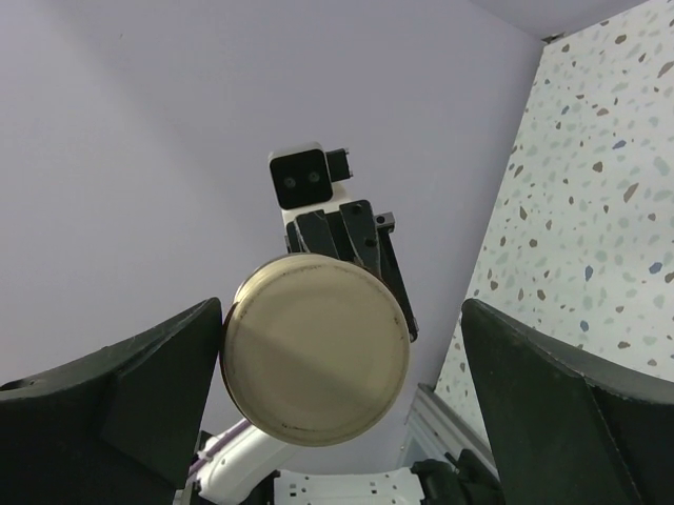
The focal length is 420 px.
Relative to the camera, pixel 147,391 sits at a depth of 9.6 centimeters.
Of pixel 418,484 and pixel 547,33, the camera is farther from pixel 547,33.
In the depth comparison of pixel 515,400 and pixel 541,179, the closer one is pixel 515,400.
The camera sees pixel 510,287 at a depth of 70.5 centimeters.
